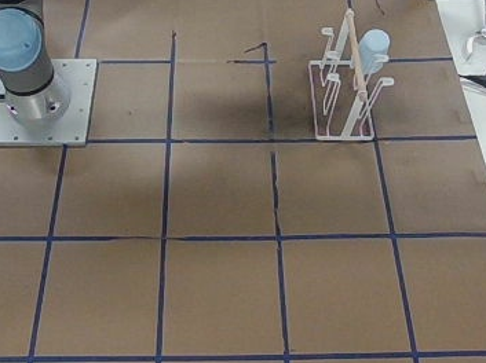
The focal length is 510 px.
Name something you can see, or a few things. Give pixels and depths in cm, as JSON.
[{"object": "white wire cup rack", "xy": [342, 107], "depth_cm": 121.0}]
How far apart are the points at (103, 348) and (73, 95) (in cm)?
59.2
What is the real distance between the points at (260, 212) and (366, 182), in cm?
24.9
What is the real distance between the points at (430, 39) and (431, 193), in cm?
45.9
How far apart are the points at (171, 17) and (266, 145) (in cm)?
47.3
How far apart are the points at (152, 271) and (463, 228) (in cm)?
65.3
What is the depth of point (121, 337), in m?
0.964
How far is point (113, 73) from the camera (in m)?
1.286
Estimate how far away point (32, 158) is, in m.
1.160
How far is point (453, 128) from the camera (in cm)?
118.7
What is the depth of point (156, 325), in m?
0.976
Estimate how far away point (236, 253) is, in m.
1.045
